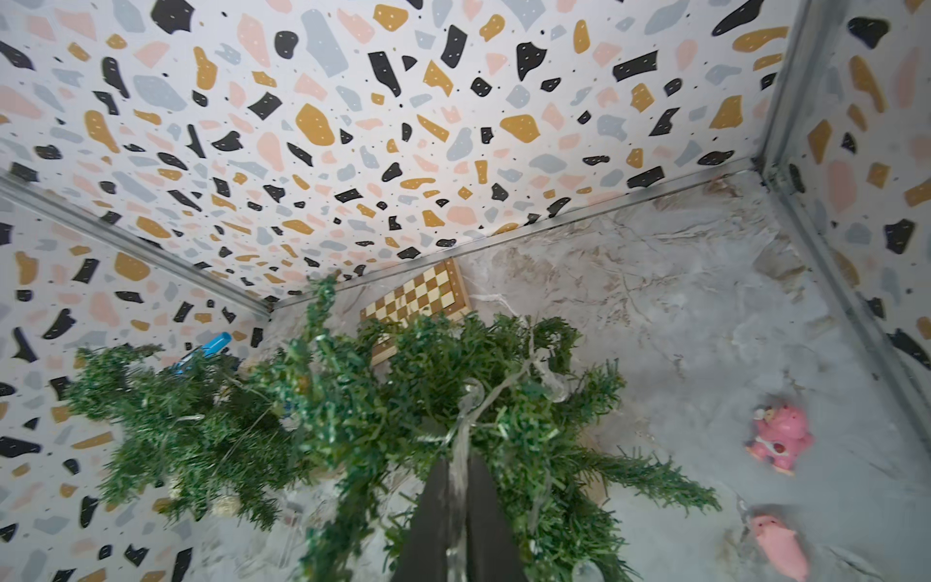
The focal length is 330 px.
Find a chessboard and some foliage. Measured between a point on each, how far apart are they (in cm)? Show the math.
Chessboard: pixel (431, 296), depth ≈ 64.5 cm
Foliage: pixel (205, 437), depth ≈ 41.6 cm
Offset in the image plane ≈ 31.6 cm
Depth offset = 64.5 - 41.6 = 22.9 cm
Total distance = √(offset in the image plane² + depth offset²) = √(31.6² + 22.9²) = 39.0 cm
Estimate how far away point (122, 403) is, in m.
0.383
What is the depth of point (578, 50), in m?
0.417
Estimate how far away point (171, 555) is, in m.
0.713
